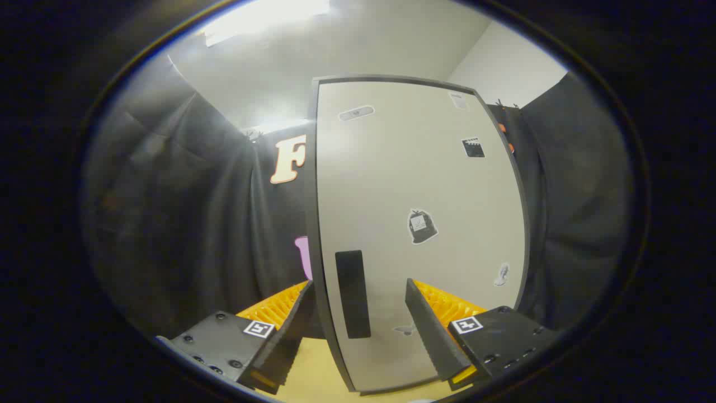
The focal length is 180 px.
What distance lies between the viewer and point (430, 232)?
214 millimetres

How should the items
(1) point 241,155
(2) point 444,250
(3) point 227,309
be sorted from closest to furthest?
(2) point 444,250 < (3) point 227,309 < (1) point 241,155

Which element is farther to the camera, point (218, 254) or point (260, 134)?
point (260, 134)

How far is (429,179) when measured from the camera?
0.23m

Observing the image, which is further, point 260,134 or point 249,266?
point 260,134

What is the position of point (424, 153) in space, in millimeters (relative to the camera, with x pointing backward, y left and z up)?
(-234, -85, 88)

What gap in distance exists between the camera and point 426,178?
8.93 inches

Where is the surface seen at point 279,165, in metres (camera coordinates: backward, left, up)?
(-0.853, 0.432, 0.253)

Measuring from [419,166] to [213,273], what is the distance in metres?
0.87

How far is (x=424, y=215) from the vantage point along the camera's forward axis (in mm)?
217

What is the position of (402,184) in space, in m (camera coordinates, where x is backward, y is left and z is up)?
(-0.224, -0.049, 0.035)

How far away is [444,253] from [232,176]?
95.7 centimetres

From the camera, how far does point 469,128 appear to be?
248 millimetres

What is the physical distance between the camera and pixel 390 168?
227 millimetres

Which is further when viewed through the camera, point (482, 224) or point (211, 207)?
point (211, 207)

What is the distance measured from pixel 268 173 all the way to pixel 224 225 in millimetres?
381

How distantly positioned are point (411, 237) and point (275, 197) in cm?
77.3

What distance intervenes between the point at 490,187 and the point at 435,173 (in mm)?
99

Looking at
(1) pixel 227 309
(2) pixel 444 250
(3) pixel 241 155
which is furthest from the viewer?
(3) pixel 241 155

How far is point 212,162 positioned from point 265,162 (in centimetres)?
31.2

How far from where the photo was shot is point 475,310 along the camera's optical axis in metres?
0.08

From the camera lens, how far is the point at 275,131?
956mm

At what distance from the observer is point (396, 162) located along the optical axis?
0.751 feet
